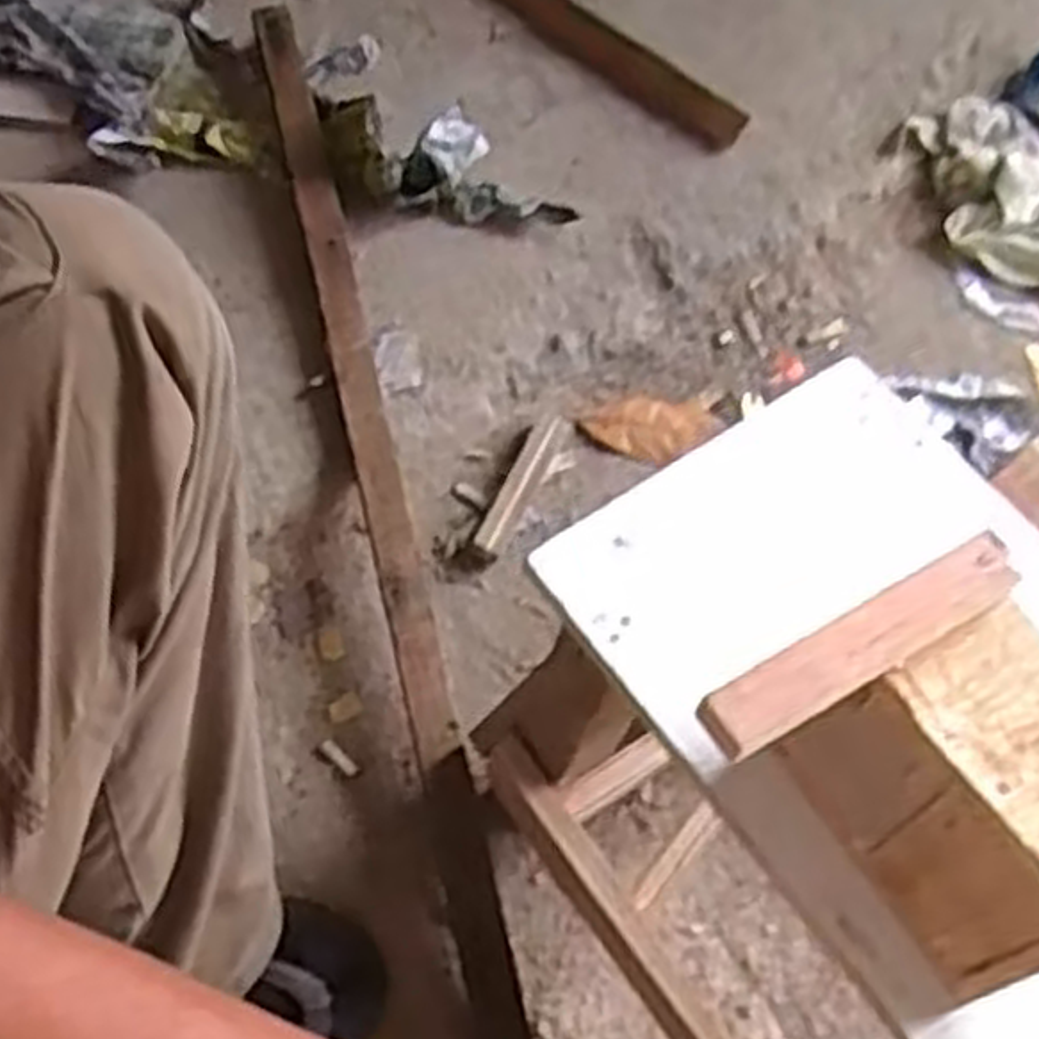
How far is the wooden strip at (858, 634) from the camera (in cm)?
48.0
